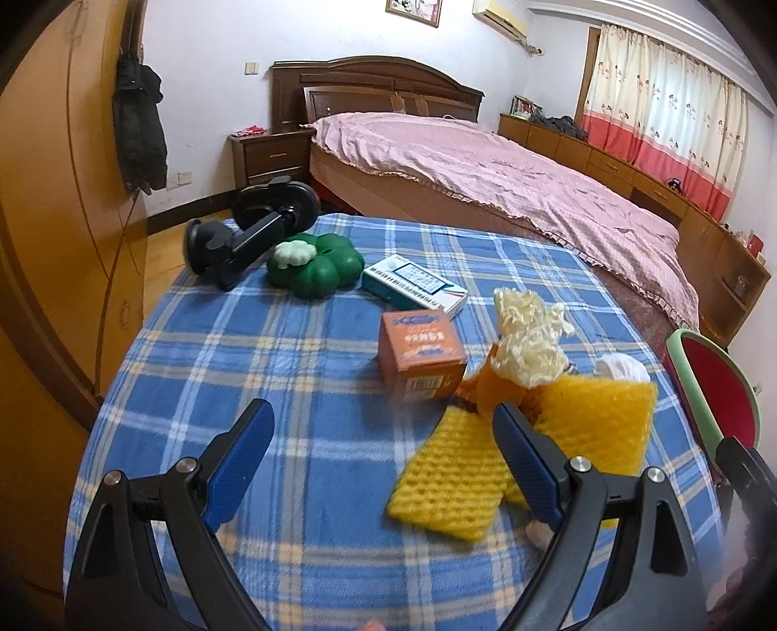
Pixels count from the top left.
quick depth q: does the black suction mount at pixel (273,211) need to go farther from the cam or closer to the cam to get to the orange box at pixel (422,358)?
closer
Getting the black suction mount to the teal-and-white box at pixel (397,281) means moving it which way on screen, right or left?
right
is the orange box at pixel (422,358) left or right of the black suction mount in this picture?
right
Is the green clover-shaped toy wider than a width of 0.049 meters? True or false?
true
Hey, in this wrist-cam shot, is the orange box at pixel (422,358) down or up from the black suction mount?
down
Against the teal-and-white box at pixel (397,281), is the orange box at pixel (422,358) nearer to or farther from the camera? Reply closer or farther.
closer
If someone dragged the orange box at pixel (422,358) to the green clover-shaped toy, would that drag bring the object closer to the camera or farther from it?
farther
